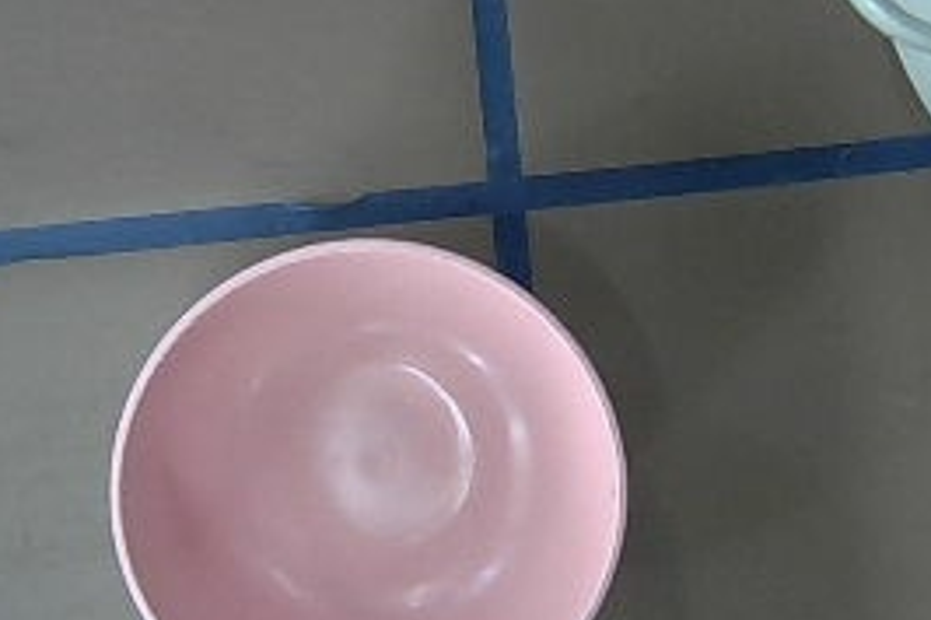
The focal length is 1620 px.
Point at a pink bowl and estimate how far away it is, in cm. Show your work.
Pixel: (369, 453)
Endpoints: (113, 492), (624, 492)
Size in pixels = 624 - 113 = 511 px
Actual size ~ 13.4 cm
Depth = focal length * actual size / size in pixels = 1620 * 13.4 / 511 = 42.5 cm
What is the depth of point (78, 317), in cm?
46.8
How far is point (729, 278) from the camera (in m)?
0.472
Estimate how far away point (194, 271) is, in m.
0.468
